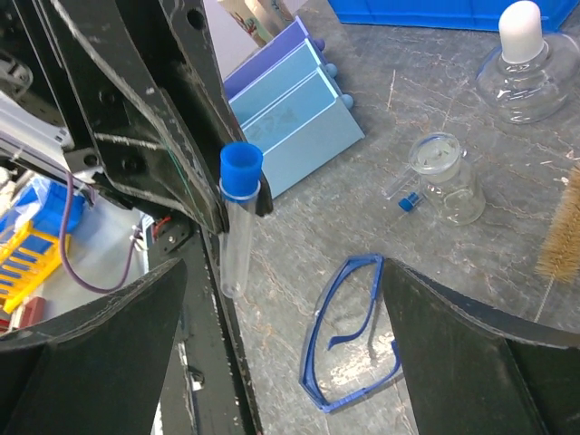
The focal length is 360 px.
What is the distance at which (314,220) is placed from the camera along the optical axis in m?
0.428

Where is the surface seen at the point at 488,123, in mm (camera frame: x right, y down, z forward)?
(201, -95, 353)

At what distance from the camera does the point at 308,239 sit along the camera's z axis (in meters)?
0.420

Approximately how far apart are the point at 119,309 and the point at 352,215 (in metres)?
0.331

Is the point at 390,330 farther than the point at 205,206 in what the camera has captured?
Yes

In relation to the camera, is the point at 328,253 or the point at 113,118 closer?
the point at 113,118

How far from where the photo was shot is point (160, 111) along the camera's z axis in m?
0.119

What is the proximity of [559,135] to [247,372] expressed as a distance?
380mm

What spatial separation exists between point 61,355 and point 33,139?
0.489 metres

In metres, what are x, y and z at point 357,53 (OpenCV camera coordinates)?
(0.103, -0.245, 0.526)

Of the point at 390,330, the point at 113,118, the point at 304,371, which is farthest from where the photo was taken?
the point at 304,371

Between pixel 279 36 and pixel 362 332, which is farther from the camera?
pixel 279 36

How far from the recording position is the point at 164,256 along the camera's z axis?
566 mm

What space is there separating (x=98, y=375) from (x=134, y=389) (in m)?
0.022

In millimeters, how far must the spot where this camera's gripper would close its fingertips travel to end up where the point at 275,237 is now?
305

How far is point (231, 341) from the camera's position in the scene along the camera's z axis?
42.3 cm

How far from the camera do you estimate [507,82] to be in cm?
30.4

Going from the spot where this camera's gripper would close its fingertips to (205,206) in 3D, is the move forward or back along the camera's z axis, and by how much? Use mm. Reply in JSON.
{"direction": "back", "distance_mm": 33}

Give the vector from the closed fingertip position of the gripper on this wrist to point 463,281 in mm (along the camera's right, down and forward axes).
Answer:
(152, 33, 152)

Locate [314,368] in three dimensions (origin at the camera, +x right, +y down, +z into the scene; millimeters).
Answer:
(26, 146, 344)

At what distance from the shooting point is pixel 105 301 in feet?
0.317

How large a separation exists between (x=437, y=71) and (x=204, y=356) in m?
0.445

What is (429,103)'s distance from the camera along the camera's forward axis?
0.408 metres

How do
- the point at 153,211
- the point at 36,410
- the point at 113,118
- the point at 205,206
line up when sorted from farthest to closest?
1. the point at 153,211
2. the point at 113,118
3. the point at 205,206
4. the point at 36,410

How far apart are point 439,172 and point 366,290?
0.456 ft

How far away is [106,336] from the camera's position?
82 millimetres

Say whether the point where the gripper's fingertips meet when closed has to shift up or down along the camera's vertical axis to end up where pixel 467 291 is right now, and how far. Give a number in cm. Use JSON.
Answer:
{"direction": "down", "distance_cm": 4.1}
